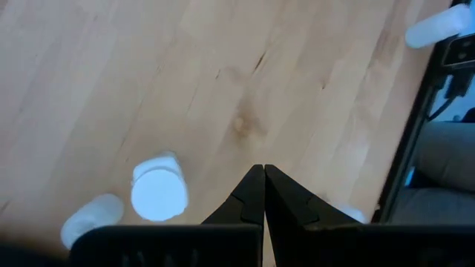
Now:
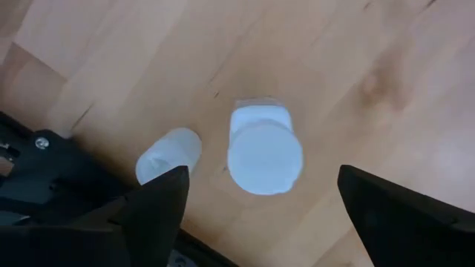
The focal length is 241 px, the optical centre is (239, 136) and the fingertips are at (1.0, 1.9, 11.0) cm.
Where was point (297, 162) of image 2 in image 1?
[184, 193]
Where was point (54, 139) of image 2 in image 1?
out of view
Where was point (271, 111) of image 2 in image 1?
[159, 161]
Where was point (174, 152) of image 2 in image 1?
[95, 213]
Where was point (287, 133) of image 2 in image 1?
[170, 173]
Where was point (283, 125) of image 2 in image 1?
[168, 169]
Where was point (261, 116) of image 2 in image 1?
[153, 166]
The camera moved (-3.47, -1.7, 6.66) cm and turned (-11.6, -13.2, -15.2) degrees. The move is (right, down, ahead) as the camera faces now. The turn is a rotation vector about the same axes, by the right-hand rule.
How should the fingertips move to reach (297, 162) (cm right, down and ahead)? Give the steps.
Match in image 1: (184, 193)
Lens distortion: small
With the camera's turn undone = (184, 193) rotated by (11.6, 13.2, 15.2) degrees = (235, 134)
Shift in x = 235 - 297 = -62 px
Pixels from centre = 235 - 239 = -4 px
Depth = (focal length * move right - pixels from centre * move ahead) / shift = (241 * (-3.47) - (-4) * 6.66) / (-62) = (-836.27 - (-26.64)) / (-62) = -809.63 / (-62) = 13.1 cm
Right of the camera = (x - centre x) * depth / focal length = (297 - 239) * 13.1 / 241 = 3.2 cm
Down from the camera = (y - centre y) * depth / focal length = (162 - 136) * 13.1 / 241 = 1.4 cm
Offset = (right, down, depth) - fingertips = (3.2, 1.4, 13.1) - (1.0, 1.9, 11.0) = (2.2, -0.5, 2.1) cm
Between the fingers? no
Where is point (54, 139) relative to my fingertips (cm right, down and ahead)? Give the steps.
Match in image 1: out of view, so can't triangulate
Depth: about 18.7 cm
Right of the camera: about -14.6 cm
Down from the camera: about 0.2 cm
Offset = (right, down, depth) - fingertips = (-14.6, 0.2, 18.7) - (1.0, 1.9, 11.0) = (-15.6, -1.7, 7.7) cm
Between the fingers? no
